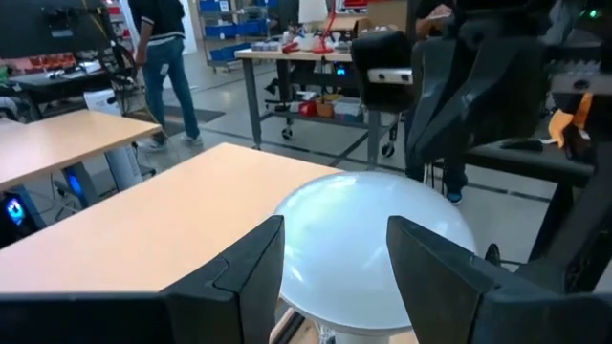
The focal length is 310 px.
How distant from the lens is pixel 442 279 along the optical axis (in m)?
0.07

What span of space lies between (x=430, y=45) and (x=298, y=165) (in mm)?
873

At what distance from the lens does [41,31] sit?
1747mm

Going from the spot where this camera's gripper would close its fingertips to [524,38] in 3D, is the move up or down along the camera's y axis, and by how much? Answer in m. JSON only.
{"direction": "up", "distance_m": 0.096}

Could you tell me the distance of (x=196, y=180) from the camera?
1019 mm

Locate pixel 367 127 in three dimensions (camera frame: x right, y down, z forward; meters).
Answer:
(0.427, -0.342, 2.240)

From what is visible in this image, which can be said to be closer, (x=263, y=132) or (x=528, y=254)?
(x=528, y=254)

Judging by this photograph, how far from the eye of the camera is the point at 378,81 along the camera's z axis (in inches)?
9.69

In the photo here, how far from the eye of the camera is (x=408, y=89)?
0.783 feet

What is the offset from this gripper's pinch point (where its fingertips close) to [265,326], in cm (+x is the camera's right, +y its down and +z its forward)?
(-2.1, 2.0, -3.1)

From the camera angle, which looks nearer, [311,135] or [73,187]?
[73,187]

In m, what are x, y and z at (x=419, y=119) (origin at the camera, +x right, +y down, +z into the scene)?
(0.066, -0.033, 0.183)

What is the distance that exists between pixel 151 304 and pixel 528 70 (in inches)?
8.31

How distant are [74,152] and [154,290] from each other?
880 millimetres

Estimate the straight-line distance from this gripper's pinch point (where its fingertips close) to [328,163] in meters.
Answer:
2.35

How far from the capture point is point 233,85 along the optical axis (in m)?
4.79

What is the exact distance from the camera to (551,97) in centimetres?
18.0

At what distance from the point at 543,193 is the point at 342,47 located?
161.2cm

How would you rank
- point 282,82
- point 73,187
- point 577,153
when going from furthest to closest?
1. point 282,82
2. point 73,187
3. point 577,153

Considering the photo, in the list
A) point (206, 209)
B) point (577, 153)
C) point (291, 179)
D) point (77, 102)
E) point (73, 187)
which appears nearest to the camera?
point (577, 153)

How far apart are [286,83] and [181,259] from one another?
2.30 meters

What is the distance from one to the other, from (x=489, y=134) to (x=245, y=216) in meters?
0.71

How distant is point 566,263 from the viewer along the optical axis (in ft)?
1.40

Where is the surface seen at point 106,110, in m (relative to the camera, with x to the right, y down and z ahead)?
(-1.131, -0.361, 1.717)

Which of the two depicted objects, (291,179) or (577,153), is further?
(291,179)

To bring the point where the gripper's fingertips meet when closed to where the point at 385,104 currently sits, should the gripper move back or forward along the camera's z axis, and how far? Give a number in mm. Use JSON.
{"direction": "forward", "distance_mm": 144}

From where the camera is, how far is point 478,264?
0.225 ft
